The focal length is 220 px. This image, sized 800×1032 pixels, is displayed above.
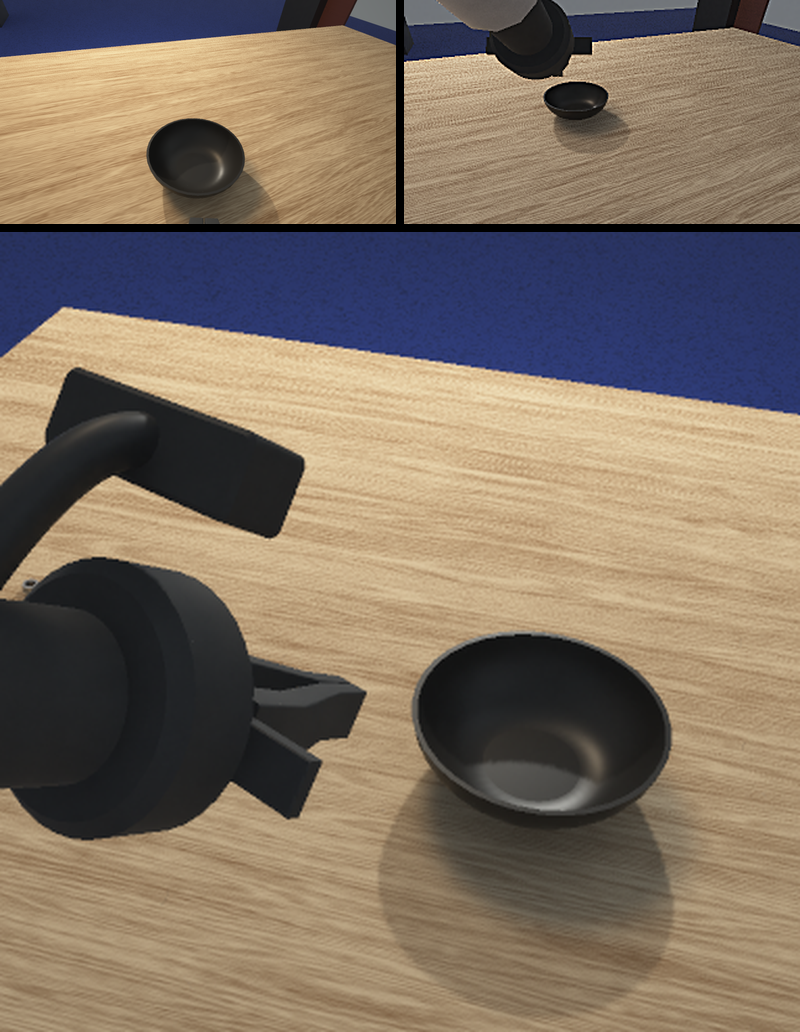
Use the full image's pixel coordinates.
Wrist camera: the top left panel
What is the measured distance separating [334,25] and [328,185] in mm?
2342

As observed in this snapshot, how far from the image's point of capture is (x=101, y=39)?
2366 mm

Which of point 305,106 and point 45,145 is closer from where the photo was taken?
point 45,145

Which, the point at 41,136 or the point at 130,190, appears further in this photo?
the point at 41,136

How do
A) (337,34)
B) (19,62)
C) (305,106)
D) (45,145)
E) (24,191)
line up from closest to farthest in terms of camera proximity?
1. (24,191)
2. (45,145)
3. (305,106)
4. (19,62)
5. (337,34)

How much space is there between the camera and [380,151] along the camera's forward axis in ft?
1.28

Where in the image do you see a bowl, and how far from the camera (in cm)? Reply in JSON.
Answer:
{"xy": [195, 158], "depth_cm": 34.1}

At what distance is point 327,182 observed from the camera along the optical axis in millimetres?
329

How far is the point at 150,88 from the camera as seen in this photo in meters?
0.49

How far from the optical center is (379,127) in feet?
1.46

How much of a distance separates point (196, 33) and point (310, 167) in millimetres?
2656

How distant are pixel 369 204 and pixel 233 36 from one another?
64.4cm

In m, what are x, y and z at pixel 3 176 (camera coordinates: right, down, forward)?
(-0.265, 0.089, 0.294)

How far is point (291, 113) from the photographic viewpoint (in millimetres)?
457

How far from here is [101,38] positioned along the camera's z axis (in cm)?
238.6

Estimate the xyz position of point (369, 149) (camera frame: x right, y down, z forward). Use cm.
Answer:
(31.0, 6.8, 39.2)

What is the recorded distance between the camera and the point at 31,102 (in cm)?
41.8

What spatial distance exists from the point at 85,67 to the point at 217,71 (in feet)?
1.09
